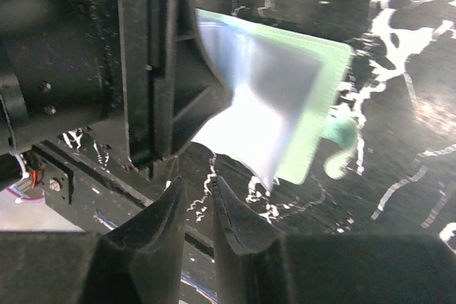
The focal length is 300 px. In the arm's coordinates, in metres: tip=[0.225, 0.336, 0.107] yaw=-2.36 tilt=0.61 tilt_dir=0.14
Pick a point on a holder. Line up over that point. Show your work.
Holder: pixel (315, 112)
Spot straight below the gripper: (256, 115)
Error right in the picture ~ 0.038 m
Error up in the picture ~ 0.010 m
Picture right, in the arm's axes = (cos(yaw), sin(yaw)) = (cos(-2.36), sin(-2.36)) = (-0.710, -0.704)
Picture up, in the arm's axes = (-sin(yaw), cos(yaw)) = (0.704, -0.710)
Move = error right * picture right + error up * picture up = 0.038 * (-0.710, -0.704) + 0.010 * (0.704, -0.710) = (-0.020, -0.034) m
Target = tip + move = (0.225, 0.336) + (-0.020, -0.034) = (0.205, 0.302) m
Length of the move = sqrt((-0.020)**2 + (-0.034)**2) = 0.039 m
Lined up already (within 0.02 m)? 0.039 >= 0.02, so no
